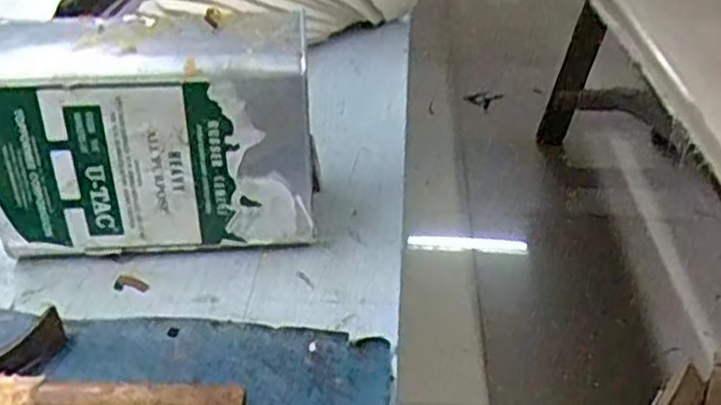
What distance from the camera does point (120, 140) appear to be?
50.4cm

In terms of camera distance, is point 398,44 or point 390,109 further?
point 398,44

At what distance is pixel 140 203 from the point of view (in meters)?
0.531

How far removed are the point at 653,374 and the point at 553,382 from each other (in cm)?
17.9

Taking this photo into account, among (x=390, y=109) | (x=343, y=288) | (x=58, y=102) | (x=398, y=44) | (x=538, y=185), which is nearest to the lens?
(x=58, y=102)

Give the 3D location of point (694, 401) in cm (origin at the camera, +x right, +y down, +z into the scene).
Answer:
(51.2, 30.4, 119.1)

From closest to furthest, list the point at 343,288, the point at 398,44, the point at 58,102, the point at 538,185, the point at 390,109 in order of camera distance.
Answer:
the point at 58,102 < the point at 343,288 < the point at 390,109 < the point at 398,44 < the point at 538,185

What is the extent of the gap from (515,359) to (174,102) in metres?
1.111

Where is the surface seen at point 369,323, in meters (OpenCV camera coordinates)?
(0.006, 0.080, 0.514)

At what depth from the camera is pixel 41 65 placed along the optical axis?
48.6cm

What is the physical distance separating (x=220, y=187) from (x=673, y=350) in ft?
3.590

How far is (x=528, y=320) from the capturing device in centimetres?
143.8

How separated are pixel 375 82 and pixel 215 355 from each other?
36.8 cm

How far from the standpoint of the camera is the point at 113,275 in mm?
549

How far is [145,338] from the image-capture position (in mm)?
497

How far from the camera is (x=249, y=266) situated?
0.558 m

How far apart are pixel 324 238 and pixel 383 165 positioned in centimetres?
11.8

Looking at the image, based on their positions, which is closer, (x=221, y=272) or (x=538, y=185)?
(x=221, y=272)

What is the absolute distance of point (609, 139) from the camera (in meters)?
1.548

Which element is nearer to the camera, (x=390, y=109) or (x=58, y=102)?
(x=58, y=102)

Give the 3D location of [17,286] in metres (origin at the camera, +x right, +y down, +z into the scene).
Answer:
(-0.239, 0.058, 0.541)

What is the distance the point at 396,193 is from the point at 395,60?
223 mm

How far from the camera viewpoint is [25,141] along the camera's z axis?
1.638 ft
